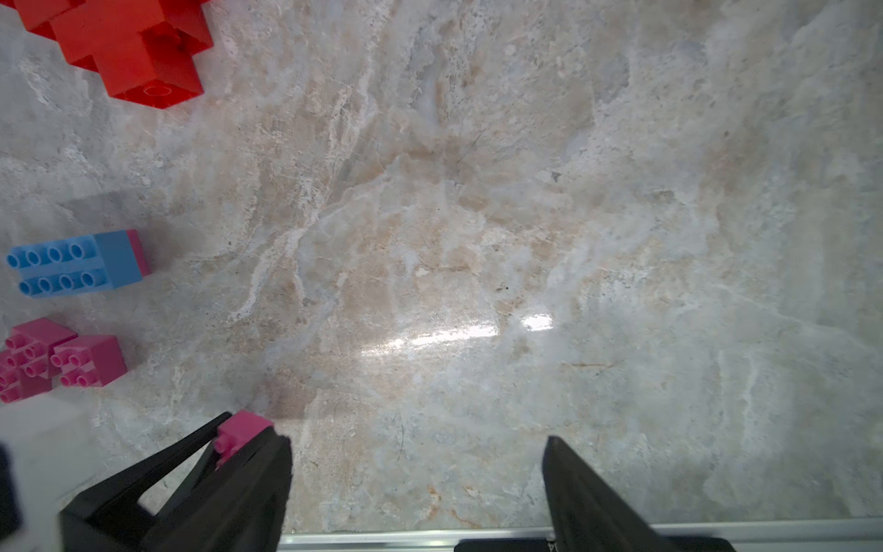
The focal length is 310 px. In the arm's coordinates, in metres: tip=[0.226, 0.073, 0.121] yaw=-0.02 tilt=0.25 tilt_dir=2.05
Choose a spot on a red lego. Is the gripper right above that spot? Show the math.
Red lego: pixel (90, 361)
Going straight down, the gripper lands at: (446, 314)
Gap right in the image ≈ -0.264 m
Gap up in the image ≈ -0.043 m
Image right, in the arm's axes = (cos(yaw), sin(yaw)) = (cos(-0.02), sin(-0.02)) = (1.000, -0.020)
Image up, in the arm's axes = (-sin(yaw), cos(yaw)) = (0.020, 1.000)
Move = gap right × image right + gap up × image up = -0.264 × (1.000, -0.020) + (-0.043) × (0.020, 1.000) = (-0.265, -0.038) m
New position = tip + move = (0.226, 0.073) + (-0.265, -0.038) = (-0.039, 0.035) m
Distance to move = √((-0.265)² + (-0.038)²) = 0.268 m
Lined up (within 0.02 m)? 0.268 ≥ 0.02, so no
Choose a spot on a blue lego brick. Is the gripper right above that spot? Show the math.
Blue lego brick: pixel (87, 263)
Going straight down, the gripper lands at: (446, 314)
Gap right in the image ≈ -0.212 m
Gap up in the image ≈ 0.033 m
Image right, in the arm's axes = (cos(yaw), sin(yaw)) = (cos(-0.02), sin(-0.02)) = (1.000, -0.020)
Image up, in the arm's axes = (-sin(yaw), cos(yaw)) = (0.020, 1.000)
Move = gap right × image right + gap up × image up = -0.212 × (1.000, -0.020) + 0.033 × (0.020, 1.000) = (-0.211, 0.037) m
New position = tip + move = (0.226, 0.073) + (-0.211, 0.037) = (0.015, 0.110) m
Distance to move = √((-0.211)² + 0.037²) = 0.214 m
Lined up (within 0.02 m)? 0.214 ≥ 0.02, so no
